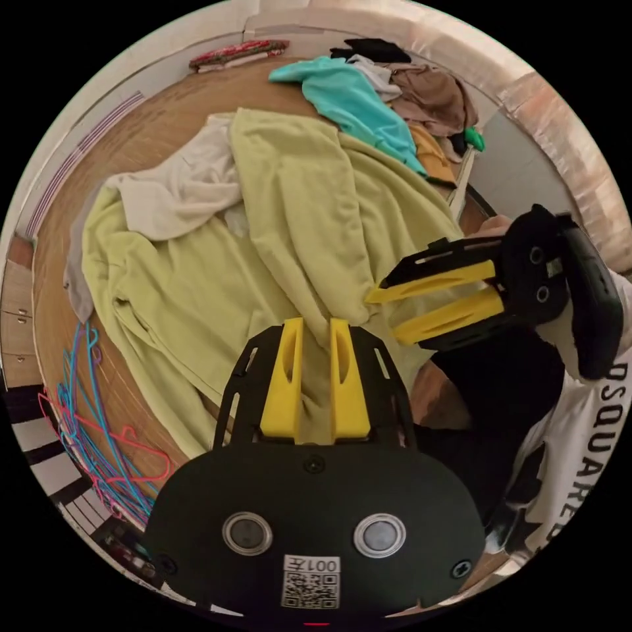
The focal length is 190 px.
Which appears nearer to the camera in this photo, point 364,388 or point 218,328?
point 364,388

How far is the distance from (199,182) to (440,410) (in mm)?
654

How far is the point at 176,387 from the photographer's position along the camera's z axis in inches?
7.29

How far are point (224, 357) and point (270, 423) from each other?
0.15 meters

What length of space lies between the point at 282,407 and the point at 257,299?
5.52 inches

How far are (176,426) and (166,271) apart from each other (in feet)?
0.66

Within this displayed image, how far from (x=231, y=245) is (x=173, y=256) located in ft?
0.29

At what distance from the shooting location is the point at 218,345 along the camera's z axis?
18.5cm

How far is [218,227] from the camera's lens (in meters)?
0.21

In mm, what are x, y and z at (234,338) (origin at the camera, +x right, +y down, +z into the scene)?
(-90, 18, 185)

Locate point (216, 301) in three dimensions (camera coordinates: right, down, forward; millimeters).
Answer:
(-116, -22, 192)

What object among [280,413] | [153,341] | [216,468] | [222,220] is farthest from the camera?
[222,220]

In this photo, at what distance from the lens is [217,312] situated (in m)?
0.19

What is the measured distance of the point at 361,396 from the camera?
7.4 centimetres

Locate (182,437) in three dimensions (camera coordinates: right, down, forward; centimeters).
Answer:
(-16.7, 14.3, 16.3)

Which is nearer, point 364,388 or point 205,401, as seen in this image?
point 364,388

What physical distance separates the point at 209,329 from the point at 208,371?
4.7cm

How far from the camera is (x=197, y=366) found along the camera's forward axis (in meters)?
0.18

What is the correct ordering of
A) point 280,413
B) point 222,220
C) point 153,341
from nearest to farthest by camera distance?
point 280,413 < point 153,341 < point 222,220

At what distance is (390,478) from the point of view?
41 mm

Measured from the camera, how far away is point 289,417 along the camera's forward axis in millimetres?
66

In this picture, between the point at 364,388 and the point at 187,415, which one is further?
the point at 187,415

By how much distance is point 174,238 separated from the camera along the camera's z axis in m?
0.20
